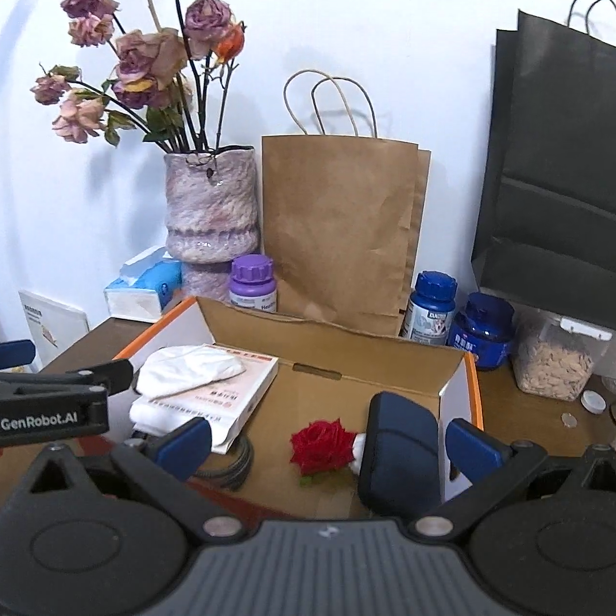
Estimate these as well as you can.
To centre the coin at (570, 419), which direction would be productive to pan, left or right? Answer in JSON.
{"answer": "right"}
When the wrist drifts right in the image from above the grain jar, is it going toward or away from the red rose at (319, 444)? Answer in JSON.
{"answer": "away from"}
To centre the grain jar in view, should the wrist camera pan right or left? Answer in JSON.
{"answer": "right"}
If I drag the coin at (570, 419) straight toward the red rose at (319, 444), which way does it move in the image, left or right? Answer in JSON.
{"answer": "left"}
